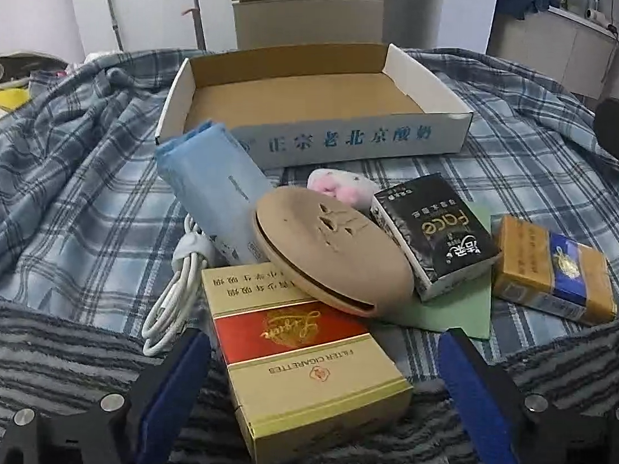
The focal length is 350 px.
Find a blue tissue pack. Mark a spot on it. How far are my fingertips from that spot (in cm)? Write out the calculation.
Where the fingertips would meet: pixel (323, 329), depth ≈ 13.1 cm
Blue tissue pack: pixel (212, 180), depth ≈ 15.8 cm
Ahead = object depth - fingertip depth = 15.8 - 13.1 = 2.7 cm
Right of the fingertips ≈ -5.3 cm
Down from the fingertips ≈ -6.3 cm
Distance = √(ahead² + right² + down²) = √(2.7² + (-5.3)² + (-6.3)²) = 8.7 cm
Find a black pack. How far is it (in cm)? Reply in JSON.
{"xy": [436, 236], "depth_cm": 17.0}
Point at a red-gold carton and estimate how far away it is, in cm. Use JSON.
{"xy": [301, 360], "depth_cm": 11.2}
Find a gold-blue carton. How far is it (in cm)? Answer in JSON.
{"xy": [551, 278], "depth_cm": 16.1}
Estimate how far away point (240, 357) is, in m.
0.110
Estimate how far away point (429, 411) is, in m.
0.121
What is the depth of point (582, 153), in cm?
27.6
